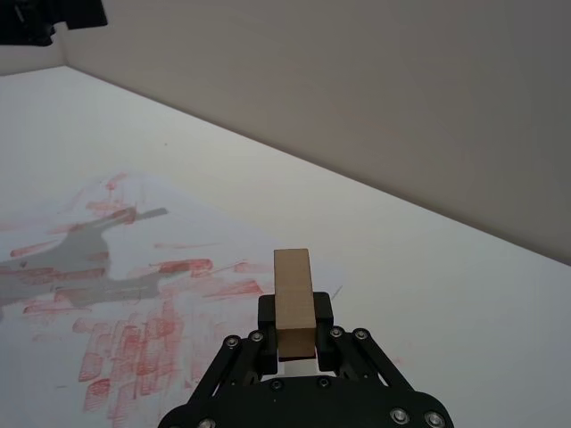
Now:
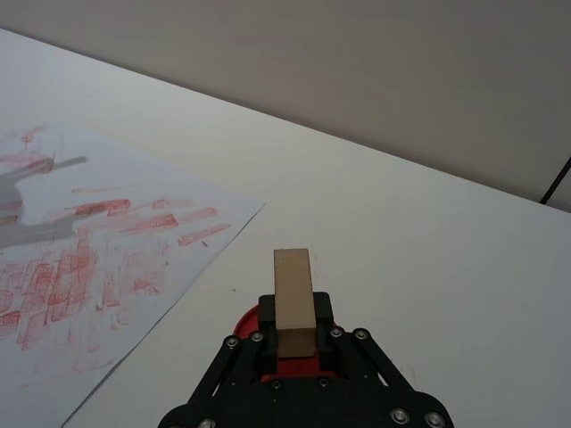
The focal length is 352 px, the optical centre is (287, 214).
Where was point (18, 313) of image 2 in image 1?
[107, 382]
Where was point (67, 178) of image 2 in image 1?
[149, 231]
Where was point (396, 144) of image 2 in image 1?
[478, 216]
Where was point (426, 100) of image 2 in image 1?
[517, 176]
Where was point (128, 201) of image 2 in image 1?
[209, 262]
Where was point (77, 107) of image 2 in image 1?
[156, 155]
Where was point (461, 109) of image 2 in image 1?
[557, 189]
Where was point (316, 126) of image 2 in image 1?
[390, 190]
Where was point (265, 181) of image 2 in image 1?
[346, 249]
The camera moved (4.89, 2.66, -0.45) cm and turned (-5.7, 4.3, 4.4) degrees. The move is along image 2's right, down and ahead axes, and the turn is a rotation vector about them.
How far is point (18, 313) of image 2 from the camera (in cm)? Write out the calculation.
Same point in image 1: (107, 382)
Lens distortion: small
Corrected for the turn = (107, 382) rotated by (5.7, -4.3, -4.4) degrees = (93, 361)
Shift in x = 93 − 18 = 75 px
Pixels from centre = 93 − 287 = -194 px
Depth = (focal length × move right − pixels from centre × move ahead) / shift = (352 × 4.89 − (-194) × (-0.45)) / 75 = (1721.28 − 87.3) / 75 = 1633.98 / 75 = 21.8 cm
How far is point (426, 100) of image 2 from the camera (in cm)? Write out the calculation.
Same point in image 1: (517, 176)
Lens distortion: small
Corrected for the turn = (517, 176) rotated by (5.7, -4.3, -4.4) degrees = (480, 126)
Shift in x = 480 − 426 = 54 px
Pixels from centre = 480 − 287 = 193 px
Depth = (focal length × move right − pixels from centre × move ahead) / shift = (352 × 4.89 − 193 × (-0.45)) / 54 = (1721.28 − (-86.85)) / 54 = 1808.13 / 54 = 33.5 cm
